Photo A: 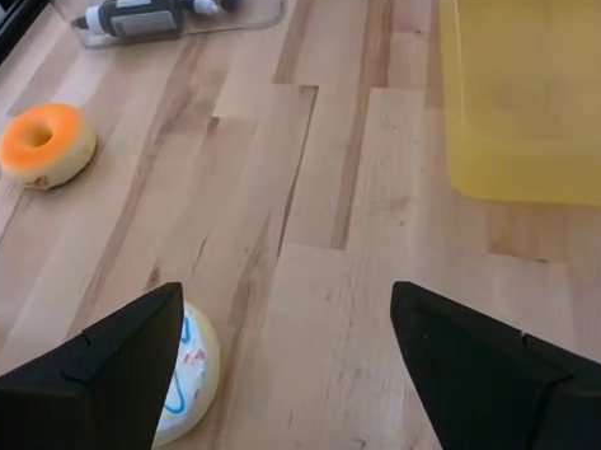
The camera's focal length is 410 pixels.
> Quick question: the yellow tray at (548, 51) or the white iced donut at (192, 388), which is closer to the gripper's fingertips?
white iced donut
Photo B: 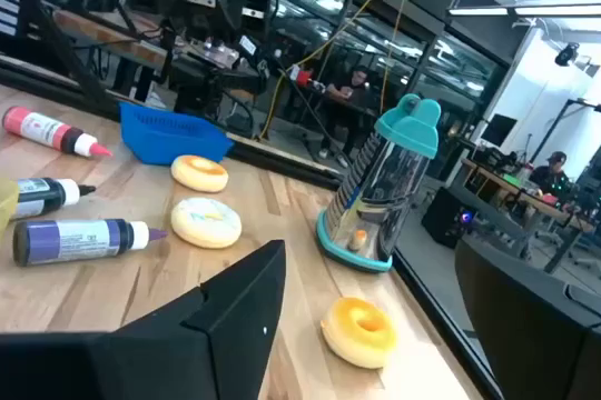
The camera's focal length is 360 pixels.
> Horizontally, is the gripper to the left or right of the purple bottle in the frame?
right
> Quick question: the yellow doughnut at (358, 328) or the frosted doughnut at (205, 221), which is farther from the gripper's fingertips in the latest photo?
frosted doughnut
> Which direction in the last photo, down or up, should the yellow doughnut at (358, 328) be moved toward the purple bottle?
up
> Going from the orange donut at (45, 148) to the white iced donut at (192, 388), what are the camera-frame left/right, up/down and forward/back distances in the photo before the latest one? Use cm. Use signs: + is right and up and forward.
[13.6, -14.9, -11.4]
